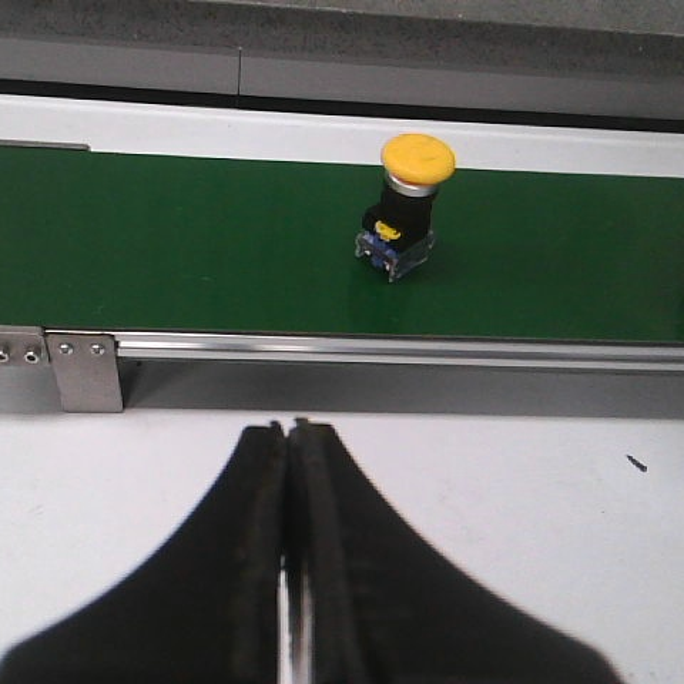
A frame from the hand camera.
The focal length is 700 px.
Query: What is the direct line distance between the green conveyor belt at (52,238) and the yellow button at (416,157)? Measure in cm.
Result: Somewhere around 20.5cm.
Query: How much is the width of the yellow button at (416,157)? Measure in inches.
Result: I'd put it at 1.5in.
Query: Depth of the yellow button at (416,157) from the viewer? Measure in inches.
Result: It's 13.9in away.
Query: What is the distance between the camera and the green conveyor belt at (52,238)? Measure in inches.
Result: About 15.5in.
